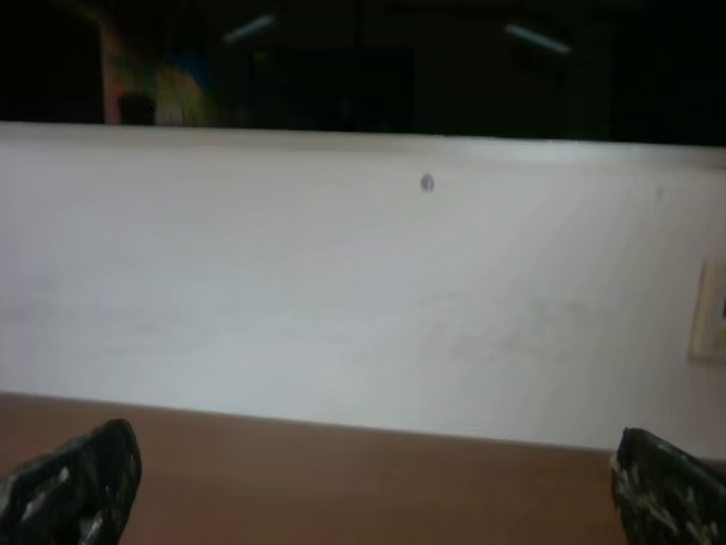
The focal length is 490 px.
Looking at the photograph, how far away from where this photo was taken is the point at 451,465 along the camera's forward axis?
0.59 metres

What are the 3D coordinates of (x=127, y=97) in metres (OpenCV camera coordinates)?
(-0.329, -0.245, 0.698)

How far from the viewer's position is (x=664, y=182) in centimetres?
56.8

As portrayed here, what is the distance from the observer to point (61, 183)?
26.42 inches

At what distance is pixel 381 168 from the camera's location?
0.61 m

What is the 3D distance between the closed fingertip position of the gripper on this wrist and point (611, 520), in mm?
529

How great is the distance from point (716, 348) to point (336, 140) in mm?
540

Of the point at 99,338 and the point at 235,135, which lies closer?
the point at 235,135

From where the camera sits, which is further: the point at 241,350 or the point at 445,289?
the point at 241,350

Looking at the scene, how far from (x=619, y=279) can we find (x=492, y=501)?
12.05 inches

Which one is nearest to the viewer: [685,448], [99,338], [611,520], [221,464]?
[611,520]

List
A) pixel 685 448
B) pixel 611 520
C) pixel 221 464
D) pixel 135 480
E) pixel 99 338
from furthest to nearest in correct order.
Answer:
pixel 99 338 > pixel 685 448 > pixel 221 464 > pixel 611 520 > pixel 135 480

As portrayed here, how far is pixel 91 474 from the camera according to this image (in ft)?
0.27

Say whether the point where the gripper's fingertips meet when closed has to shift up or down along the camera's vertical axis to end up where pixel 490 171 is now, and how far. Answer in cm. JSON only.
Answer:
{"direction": "up", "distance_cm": 15.7}

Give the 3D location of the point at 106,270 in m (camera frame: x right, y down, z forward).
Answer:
(-0.351, -0.003, 0.686)

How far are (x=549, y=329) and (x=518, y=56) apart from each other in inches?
13.80

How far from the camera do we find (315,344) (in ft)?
2.18

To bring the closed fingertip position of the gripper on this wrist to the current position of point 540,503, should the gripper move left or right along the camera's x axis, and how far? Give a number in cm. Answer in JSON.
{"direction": "right", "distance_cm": 19.0}

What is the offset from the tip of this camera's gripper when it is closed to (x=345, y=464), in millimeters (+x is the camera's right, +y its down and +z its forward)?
(-24, 195, 496)

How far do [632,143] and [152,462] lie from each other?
71.1 centimetres

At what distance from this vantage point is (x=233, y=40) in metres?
0.66

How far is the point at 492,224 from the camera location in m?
0.60

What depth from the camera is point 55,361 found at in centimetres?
72.2

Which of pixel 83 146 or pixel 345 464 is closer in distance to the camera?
pixel 345 464

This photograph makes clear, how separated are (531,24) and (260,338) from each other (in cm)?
53.8

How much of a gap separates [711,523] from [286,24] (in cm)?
70.4

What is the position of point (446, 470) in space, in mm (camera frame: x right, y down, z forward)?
(101, 236, 582)
